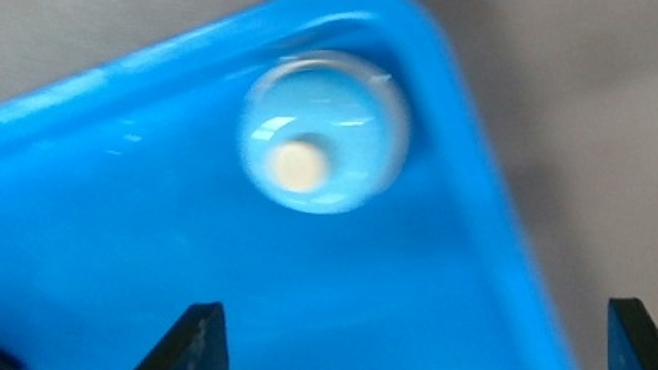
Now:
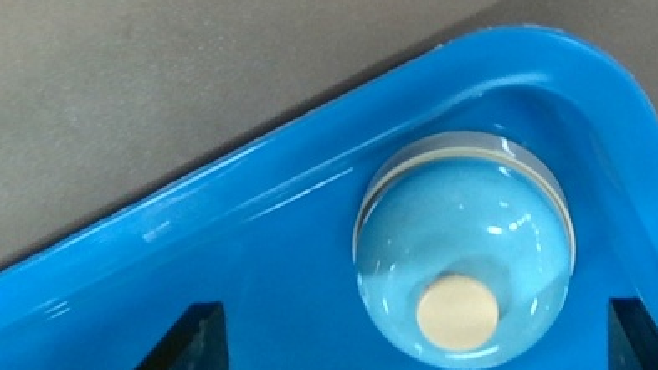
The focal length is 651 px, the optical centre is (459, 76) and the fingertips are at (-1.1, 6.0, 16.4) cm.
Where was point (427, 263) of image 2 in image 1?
[287, 134]
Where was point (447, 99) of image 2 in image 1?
[309, 22]
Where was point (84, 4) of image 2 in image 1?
out of view
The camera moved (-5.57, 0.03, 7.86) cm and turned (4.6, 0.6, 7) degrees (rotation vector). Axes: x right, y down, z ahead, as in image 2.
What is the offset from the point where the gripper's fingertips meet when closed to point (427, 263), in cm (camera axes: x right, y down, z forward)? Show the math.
In image 1: (287, 134)
Lens distortion: small
With the camera's turn undone = (287, 134) rotated by (-4.6, -0.6, -7) degrees = (289, 209)
Parallax in x = 289 - 427 = -138 px
Pixels from centre = 289 - 459 = -170 px
Depth = (focal length × move right - pixels from centre × move ahead) / parallax = (651 × (-5.57) - (-170) × 7.86) / (-138) = (-3626.07 - (-1336.2)) / (-138) = -2289.87 / (-138) = 16.6 cm
Right of the camera = (x - centre x) × depth / focal length = (427 - 459) × 16.6 / 651 = -0.8 cm
Down from the camera = (y - centre y) × depth / focal length = (263 - 76) × 16.6 / 651 = 4.8 cm
Offset = (right, down, depth) - fingertips = (-0.8, 4.8, 16.6) - (-1.1, 6.0, 16.4) = (0.3, -1.2, 0.2) cm
Would the fingertips close on that exact spot? maybe
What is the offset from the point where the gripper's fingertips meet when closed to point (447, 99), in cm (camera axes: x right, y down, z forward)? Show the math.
In image 1: (309, 22)
Lens distortion: small
With the camera's turn undone = (309, 22) rotated by (-4.6, -0.6, -7) degrees = (300, 93)
Parallax in x = 300 - 447 = -147 px
Pixels from centre = 300 - 459 = -159 px
Depth = (focal length × move right - pixels from centre × move ahead) / parallax = (651 × (-5.57) - (-159) × 7.86) / (-147) = (-3626.07 - (-1249.74)) / (-147) = -2376.33 / (-147) = 16.2 cm
Right of the camera = (x - centre x) × depth / focal length = (447 - 459) × 16.2 / 651 = -0.3 cm
Down from the camera = (y - centre y) × depth / focal length = (99 - 76) × 16.2 / 651 = 0.6 cm
Offset = (right, down, depth) - fingertips = (-0.3, 0.6, 16.2) - (-1.1, 6.0, 16.4) = (0.8, -5.4, -0.2) cm
Would the fingertips close on that exact spot? no
